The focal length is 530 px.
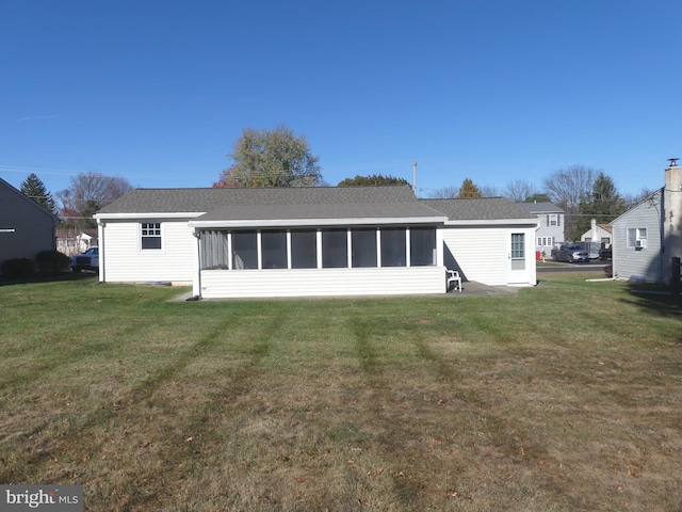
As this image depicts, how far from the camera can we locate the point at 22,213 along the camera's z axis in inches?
1036

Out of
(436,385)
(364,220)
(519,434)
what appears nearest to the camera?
(519,434)

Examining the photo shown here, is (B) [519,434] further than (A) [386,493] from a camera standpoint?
Yes

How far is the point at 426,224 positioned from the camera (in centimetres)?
1638

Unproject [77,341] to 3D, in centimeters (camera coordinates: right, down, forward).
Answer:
(-470, 153, 948)

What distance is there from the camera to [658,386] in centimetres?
674

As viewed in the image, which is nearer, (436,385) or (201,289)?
(436,385)

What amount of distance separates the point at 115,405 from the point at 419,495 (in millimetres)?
3725

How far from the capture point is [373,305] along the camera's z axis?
45.8ft

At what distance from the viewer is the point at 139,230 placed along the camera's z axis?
20.6m

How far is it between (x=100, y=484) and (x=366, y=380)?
12.1 feet

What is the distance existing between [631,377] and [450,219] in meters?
13.0

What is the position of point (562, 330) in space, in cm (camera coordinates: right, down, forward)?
(440, 147, 1059)

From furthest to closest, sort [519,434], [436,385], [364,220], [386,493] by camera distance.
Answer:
[364,220] > [436,385] > [519,434] > [386,493]

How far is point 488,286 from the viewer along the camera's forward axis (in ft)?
60.6

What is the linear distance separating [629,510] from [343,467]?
2126 mm

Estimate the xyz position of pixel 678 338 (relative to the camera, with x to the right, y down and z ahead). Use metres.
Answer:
(6.18, 1.51, 9.76)

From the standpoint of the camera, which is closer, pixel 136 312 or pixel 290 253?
pixel 136 312

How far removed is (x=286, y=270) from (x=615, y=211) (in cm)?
6050

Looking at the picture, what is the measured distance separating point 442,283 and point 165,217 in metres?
10.9

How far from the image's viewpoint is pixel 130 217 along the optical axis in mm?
20344

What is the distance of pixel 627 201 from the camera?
219ft

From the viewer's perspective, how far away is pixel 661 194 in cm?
2189
